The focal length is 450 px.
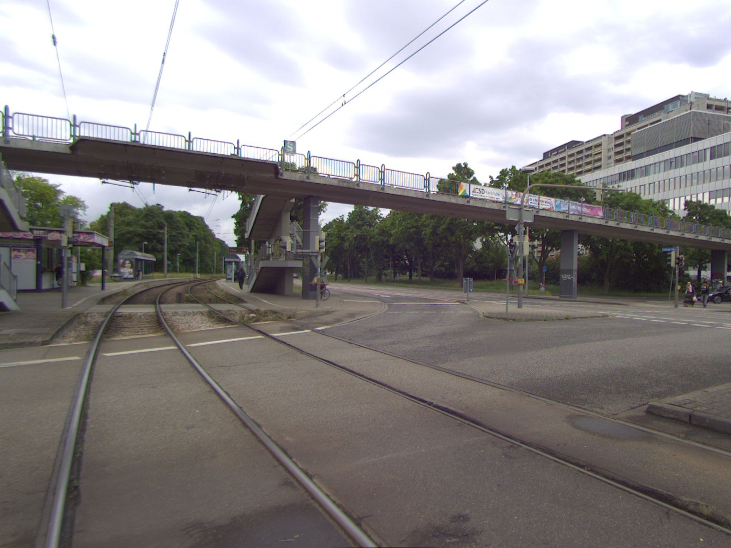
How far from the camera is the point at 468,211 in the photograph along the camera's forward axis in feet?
90.9

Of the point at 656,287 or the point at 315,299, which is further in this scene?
the point at 656,287

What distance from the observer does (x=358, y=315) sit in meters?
15.4

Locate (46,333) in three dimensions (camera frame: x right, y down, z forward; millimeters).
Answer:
(-6437, 1160, 9494)

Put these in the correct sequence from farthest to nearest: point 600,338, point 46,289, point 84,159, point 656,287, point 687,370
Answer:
point 656,287, point 46,289, point 84,159, point 600,338, point 687,370

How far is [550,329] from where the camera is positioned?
36.5 feet

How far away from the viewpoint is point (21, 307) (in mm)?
15877

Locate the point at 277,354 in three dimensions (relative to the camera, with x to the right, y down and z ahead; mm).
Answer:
(-1598, 1414, 8312)

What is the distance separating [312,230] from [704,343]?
58.3 ft

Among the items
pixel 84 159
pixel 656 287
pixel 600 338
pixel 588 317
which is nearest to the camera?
pixel 600 338

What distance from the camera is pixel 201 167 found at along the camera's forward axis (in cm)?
1996

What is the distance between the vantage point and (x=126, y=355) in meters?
8.12

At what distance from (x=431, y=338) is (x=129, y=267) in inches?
1750

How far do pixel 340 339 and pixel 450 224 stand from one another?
50.1 meters

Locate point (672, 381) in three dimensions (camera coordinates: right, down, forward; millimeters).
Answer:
(4405, 1477, 6210)

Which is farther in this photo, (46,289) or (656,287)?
(656,287)

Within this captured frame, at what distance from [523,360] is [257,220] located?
24145mm

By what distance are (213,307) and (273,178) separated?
6.75 m

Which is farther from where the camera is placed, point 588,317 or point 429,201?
point 429,201

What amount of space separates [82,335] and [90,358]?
4103mm

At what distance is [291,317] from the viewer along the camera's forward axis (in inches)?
576

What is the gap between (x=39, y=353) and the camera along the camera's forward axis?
803cm

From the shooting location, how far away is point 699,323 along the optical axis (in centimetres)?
1263
